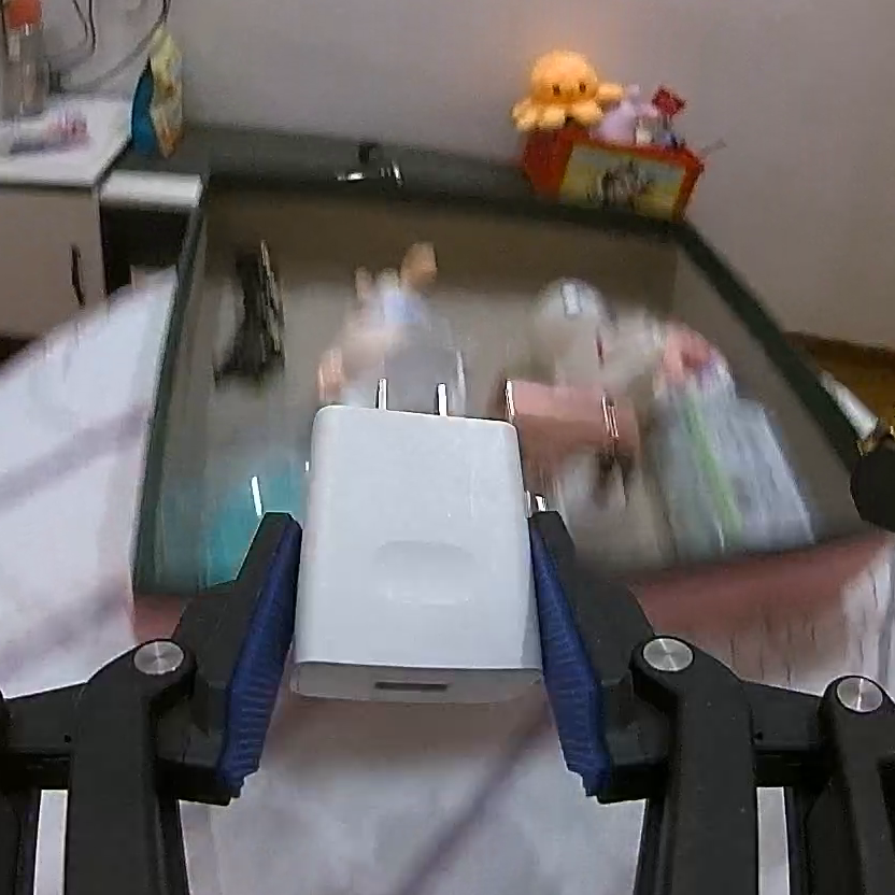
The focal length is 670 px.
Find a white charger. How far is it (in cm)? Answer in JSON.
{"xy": [417, 585], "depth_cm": 10.0}
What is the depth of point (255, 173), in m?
0.32
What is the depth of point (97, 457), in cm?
23.4
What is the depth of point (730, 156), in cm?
142.5
